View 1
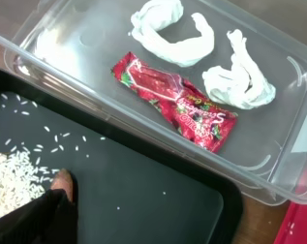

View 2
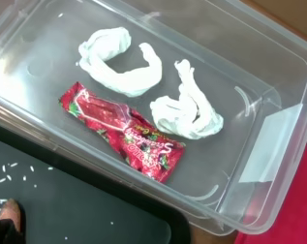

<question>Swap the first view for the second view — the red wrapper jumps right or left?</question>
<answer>left</answer>
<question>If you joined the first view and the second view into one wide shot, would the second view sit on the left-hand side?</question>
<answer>no</answer>
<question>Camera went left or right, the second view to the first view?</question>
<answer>left</answer>
